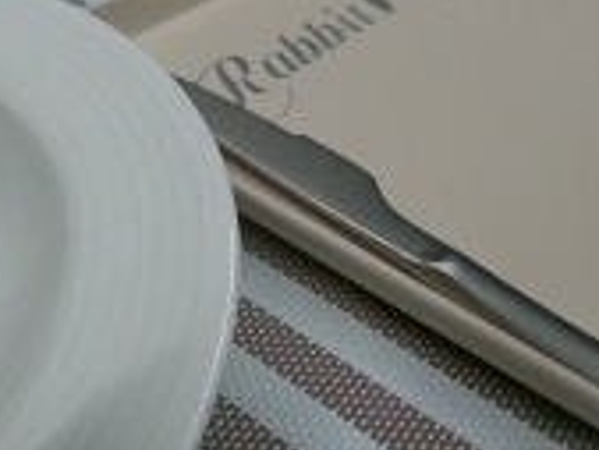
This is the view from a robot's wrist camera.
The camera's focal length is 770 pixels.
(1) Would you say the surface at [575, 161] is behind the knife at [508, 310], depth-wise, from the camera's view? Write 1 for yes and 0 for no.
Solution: 1
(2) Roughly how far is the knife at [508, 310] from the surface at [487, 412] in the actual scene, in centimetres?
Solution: About 2.5 centimetres, straight-line.
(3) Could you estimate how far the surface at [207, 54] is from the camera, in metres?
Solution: About 0.237 metres from the camera.
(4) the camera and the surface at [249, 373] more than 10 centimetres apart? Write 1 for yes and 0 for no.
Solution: 1
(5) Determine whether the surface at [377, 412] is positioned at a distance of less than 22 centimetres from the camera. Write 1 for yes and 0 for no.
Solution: 1
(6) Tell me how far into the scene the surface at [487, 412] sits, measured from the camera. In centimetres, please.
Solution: Close to 15.7 centimetres.
